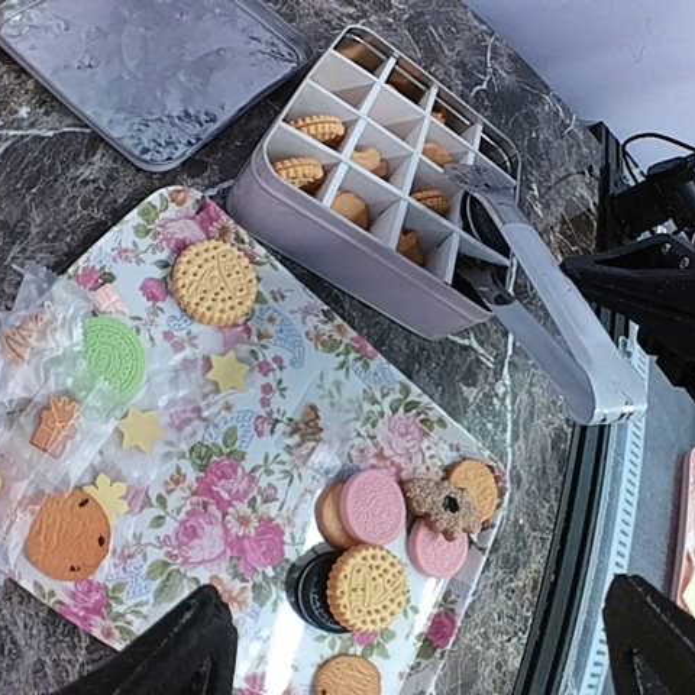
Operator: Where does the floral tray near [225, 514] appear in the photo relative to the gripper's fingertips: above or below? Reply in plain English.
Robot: In the photo, the floral tray near [225, 514] is above the gripper's fingertips.
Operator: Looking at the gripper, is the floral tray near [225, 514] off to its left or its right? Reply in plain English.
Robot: Left, that's it.
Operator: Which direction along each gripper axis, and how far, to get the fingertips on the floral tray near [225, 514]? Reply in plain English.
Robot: It's 9.6cm left, 8.0cm down and 11.2cm forward.
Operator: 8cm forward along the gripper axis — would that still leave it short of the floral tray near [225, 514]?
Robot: Yes.
